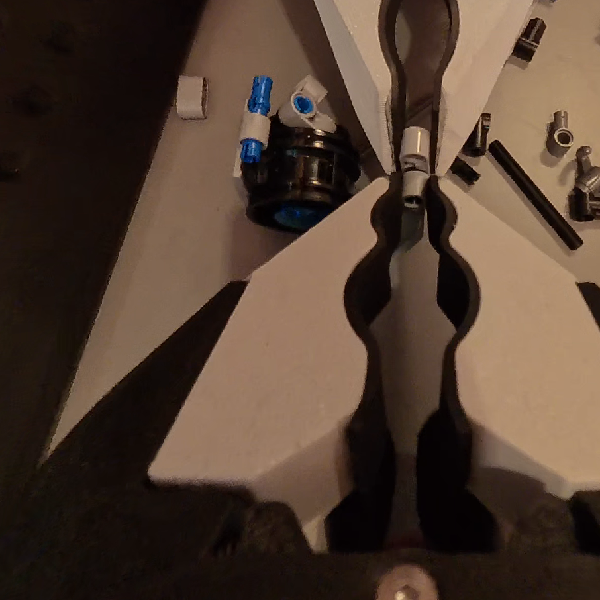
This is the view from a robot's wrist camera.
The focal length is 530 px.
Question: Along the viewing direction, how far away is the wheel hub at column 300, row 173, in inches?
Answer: Maybe 5.5in.

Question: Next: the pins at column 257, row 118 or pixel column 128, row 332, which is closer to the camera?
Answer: The pins at column 257, row 118, I think.

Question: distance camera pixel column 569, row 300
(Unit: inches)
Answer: Looks like 3.3in.

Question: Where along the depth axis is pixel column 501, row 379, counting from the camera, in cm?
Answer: Close to 7.4cm.

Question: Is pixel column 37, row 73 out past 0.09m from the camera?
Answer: yes

